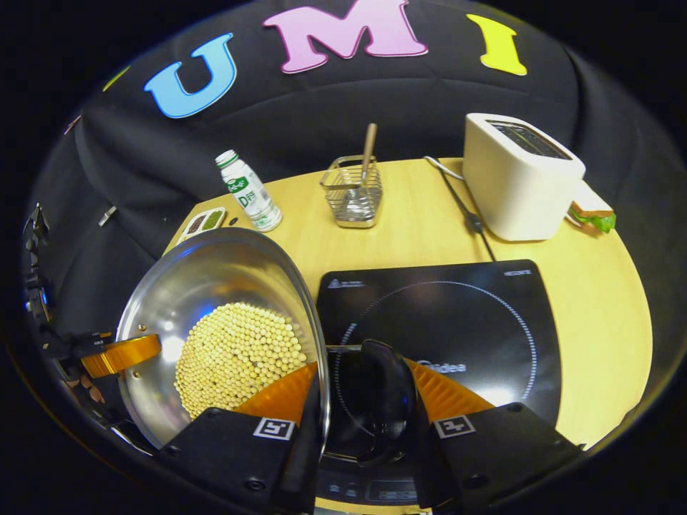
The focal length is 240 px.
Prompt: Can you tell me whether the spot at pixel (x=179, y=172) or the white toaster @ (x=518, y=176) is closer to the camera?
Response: The white toaster @ (x=518, y=176).

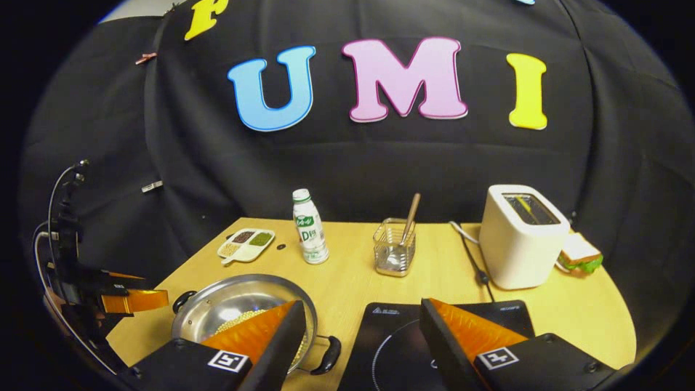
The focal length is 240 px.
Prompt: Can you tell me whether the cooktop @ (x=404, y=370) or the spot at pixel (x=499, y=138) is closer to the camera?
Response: The cooktop @ (x=404, y=370).

